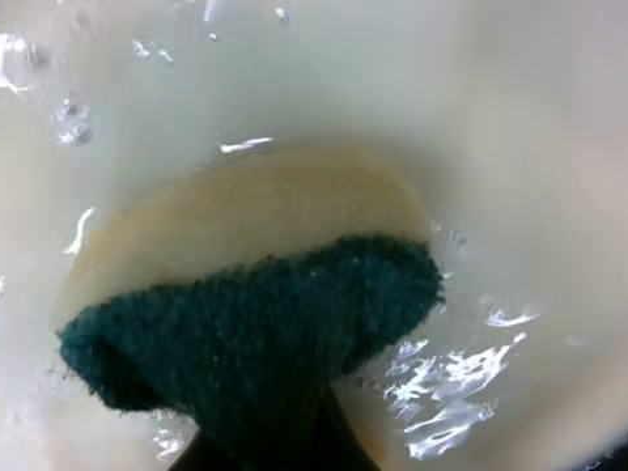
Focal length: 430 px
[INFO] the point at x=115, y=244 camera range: 7.5 cm
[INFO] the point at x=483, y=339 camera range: 10.0 cm
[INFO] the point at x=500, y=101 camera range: 8.1 cm
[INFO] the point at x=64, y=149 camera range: 6.9 cm
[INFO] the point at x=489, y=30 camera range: 7.6 cm
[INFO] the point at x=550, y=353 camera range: 10.6 cm
